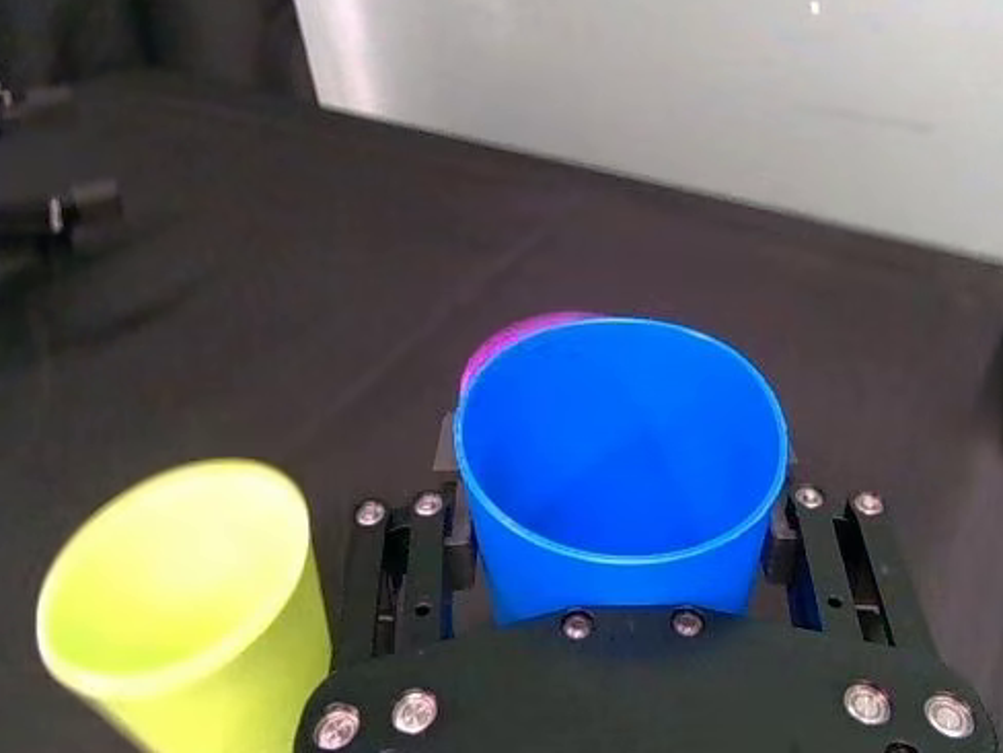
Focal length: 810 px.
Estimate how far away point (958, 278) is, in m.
0.411
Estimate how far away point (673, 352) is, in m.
0.178
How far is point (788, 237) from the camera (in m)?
0.455
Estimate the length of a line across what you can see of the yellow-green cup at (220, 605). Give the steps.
Real size ≈ 6.6 cm
Endpoints: (38, 605), (323, 605)
Apparent size = 323 - 38 = 285 px
